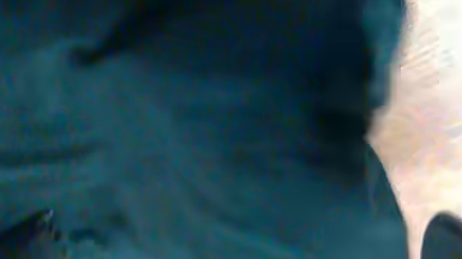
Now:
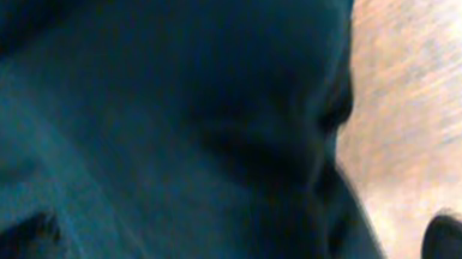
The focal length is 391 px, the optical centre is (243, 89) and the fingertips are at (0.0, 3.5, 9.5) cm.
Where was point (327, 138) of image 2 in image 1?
[368, 122]
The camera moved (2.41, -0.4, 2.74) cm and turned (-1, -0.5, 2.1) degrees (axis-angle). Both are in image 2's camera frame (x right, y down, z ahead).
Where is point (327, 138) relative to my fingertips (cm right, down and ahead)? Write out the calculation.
In image 1: (368, 122)
Lens distortion: small
Without the rotation = (368, 122) rotated by (1, 0.5, -2.1) degrees = (373, 111)
Parallax in x = 373 − 327 = 46 px
Pixels from centre = 373 − 243 = 130 px
Depth = (focal length × move right − pixels from centre × move ahead) / parallax = (391 × 2.41 − 130 × 2.74) / 46 = (942.31 − 356.2) / 46 = 586.11 / 46 = 12.7 cm
Right of the camera = (x − centre x) × depth / focal length = (327 − 243) × 12.7 / 391 = 2.7 cm
Down from the camera = (y − centre y) × depth / focal length = (138 − 89) × 12.7 / 391 = 1.6 cm
From the fingertips = (right, down, depth) − fingertips = (2.7, 1.6, 12.7) − (0.0, 3.5, 9.5) = (2.7, -1.9, 3.2) cm
Between the fingers? no
